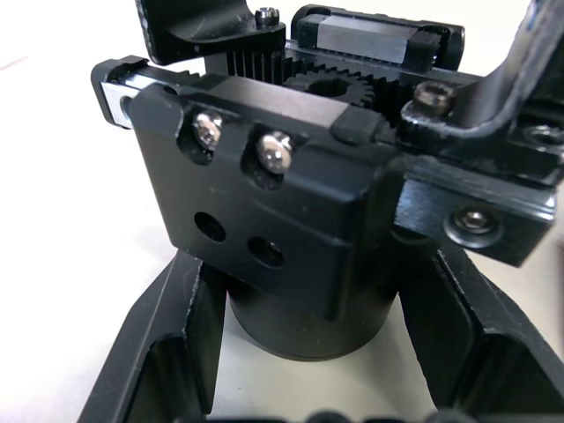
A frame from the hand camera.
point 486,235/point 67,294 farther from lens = point 67,294
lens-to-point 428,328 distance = 71 mm
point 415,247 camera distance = 62 mm
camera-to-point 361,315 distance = 76 mm
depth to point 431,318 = 69 mm
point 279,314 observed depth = 74 mm
